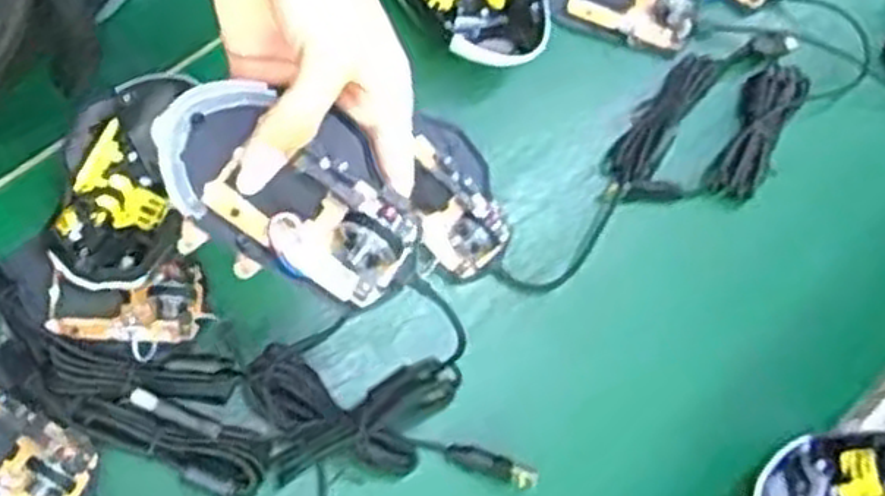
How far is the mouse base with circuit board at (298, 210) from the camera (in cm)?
39.8
